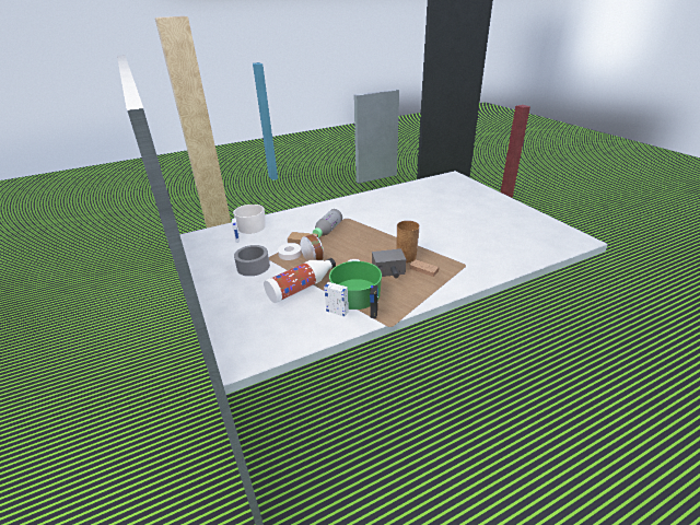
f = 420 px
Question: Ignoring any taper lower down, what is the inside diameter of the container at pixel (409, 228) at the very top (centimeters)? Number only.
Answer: 6.3

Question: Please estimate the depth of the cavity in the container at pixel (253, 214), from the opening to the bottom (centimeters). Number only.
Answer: 6.1

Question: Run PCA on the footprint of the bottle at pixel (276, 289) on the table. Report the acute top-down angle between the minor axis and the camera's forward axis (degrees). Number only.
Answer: 40

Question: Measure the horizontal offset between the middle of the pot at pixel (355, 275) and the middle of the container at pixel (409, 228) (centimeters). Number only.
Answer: 23.5

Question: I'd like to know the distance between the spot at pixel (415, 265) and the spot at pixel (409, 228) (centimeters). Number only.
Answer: 11.8

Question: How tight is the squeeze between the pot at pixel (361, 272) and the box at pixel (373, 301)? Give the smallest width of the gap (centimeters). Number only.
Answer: 0.8

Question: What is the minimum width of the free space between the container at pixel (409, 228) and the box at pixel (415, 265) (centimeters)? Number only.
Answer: 1.1

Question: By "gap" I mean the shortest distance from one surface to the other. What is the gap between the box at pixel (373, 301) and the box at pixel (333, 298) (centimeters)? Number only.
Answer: 5.6

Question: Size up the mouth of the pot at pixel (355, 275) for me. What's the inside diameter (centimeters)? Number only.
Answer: 13.0

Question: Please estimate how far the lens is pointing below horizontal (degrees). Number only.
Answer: 33

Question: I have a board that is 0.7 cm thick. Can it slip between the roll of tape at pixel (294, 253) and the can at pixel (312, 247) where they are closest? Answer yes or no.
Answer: yes

